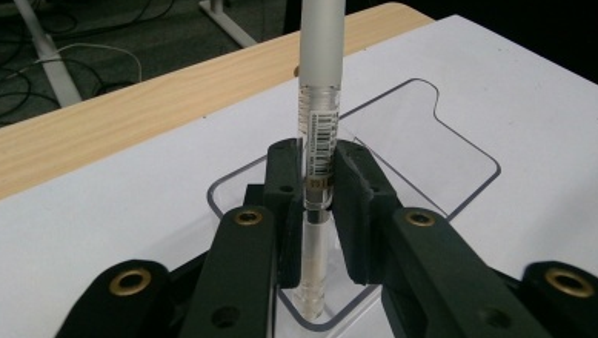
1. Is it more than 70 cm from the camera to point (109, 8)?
yes
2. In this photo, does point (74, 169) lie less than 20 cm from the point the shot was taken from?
no
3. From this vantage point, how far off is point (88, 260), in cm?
About 20 cm from the camera.
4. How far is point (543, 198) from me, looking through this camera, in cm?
Point (543, 198) sits about 27 cm away.
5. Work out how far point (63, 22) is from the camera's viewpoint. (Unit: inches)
The camera is 57 in from point (63, 22).
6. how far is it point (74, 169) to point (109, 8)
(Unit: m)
Straight line: 1.69 m.
